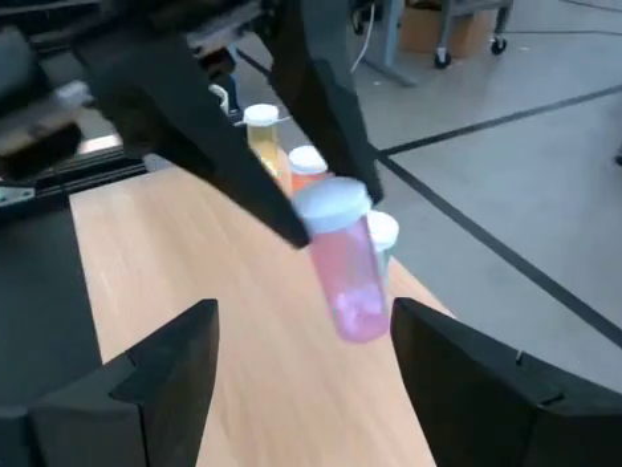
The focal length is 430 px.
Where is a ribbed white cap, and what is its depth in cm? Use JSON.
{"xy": [263, 113], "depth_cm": 33.7}
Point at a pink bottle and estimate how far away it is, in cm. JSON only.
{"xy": [333, 200], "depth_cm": 14.5}
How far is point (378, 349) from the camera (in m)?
0.240
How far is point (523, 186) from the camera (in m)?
2.046
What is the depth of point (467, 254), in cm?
171.7
